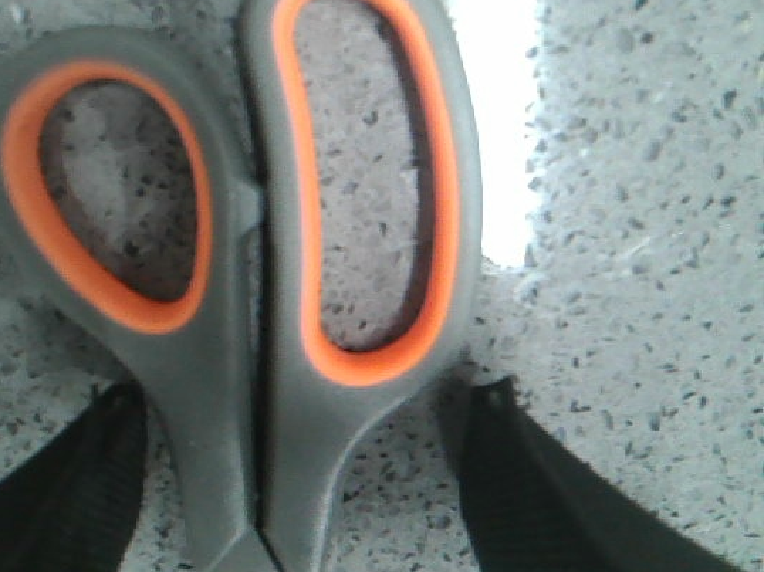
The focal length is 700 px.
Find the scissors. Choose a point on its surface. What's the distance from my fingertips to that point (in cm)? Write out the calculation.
Where the fingertips would meet: pixel (308, 438), depth ≈ 11.6 cm
Scissors: pixel (257, 474), depth ≈ 12.1 cm
Forward = object depth - fingertip depth = 12.1 - 11.6 = 0.5 cm
Right of the fingertips ≈ -0.9 cm
Down from the fingertips ≈ 0.8 cm
Distance = √(forward² + right² + down²) = √(0.5² + (-0.9)² + 0.8²) = 1.3 cm
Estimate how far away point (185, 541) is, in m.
0.134
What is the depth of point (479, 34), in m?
0.115
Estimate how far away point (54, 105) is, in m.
0.113
